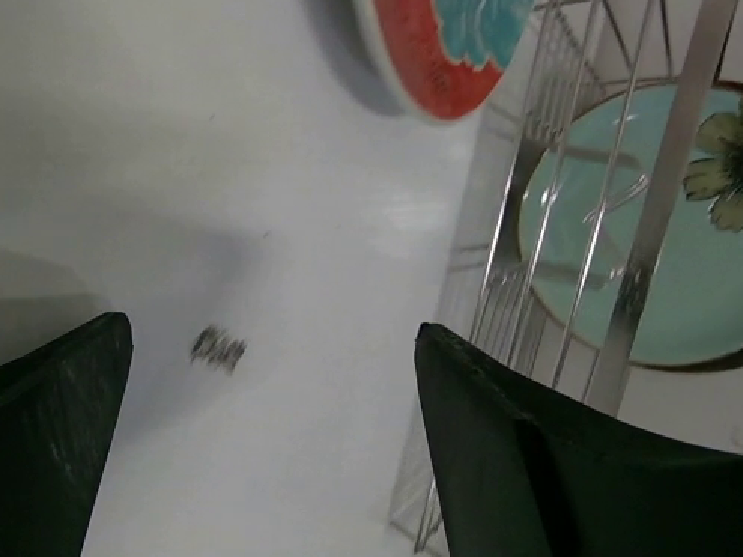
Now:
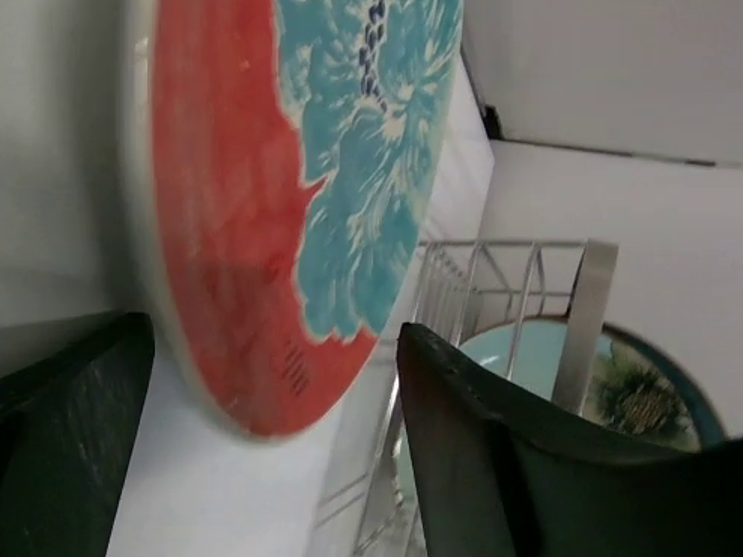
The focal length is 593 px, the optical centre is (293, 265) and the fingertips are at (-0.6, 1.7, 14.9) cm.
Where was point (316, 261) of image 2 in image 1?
out of view
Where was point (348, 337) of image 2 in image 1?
[477, 66]
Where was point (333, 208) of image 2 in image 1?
out of view
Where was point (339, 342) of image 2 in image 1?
[470, 68]
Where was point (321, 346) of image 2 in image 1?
[455, 67]
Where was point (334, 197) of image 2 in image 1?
out of view
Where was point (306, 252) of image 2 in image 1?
out of view
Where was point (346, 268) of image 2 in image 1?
[474, 6]
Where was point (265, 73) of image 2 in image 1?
out of view
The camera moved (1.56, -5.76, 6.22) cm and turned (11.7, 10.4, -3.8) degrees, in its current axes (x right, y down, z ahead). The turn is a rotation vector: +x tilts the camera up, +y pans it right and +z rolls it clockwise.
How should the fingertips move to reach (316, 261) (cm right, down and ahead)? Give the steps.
In image 1: out of view, so can't triangulate
Estimated depth ≈ 21.0 cm
Right of the camera = (x - centre x) · depth / focal length = (316 - 293) · 21.0 / 593 = 0.8 cm
Down from the camera = (y - centre y) · depth / focal length = (261 - 265) · 21.0 / 593 = -0.1 cm
From the fingertips = (right, down, depth) - fingertips = (0.8, -0.1, 21.0) - (-0.6, 1.7, 14.9) = (1.4, -1.8, 6.1) cm
If I closed now, would that point be between the fingertips? no
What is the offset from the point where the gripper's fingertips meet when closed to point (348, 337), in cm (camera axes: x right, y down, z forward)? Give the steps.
In image 1: (477, 66)
Lens distortion: small
Without the rotation = (477, 66) rotated by (-11.7, -10.4, 3.8) degrees = (366, 207)
Disparity in y = 207 - 337 = -130 px
Pixels from centre = 207 - 265 = -58 px
Depth = (focal length · move down - pixels from centre · move ahead) / disparity = (593 · (-5.76) - (-58) · 6.22) / (-130) = (-3415.68 - (-360.76)) / (-130) = -3054.92 / (-130) = 23.5 cm
Right of the camera = (x - centre x) · depth / focal length = (348 - 293) · 23.5 / 593 = 2.2 cm
Down from the camera = (y - centre y) · depth / focal length = (337 - 265) · 23.5 / 593 = 2.9 cm
From the fingertips = (right, down, depth) - fingertips = (2.2, 2.9, 23.5) - (-0.6, 1.7, 14.9) = (2.8, 1.2, 8.6) cm
If I closed now, would that point be between the fingertips? no
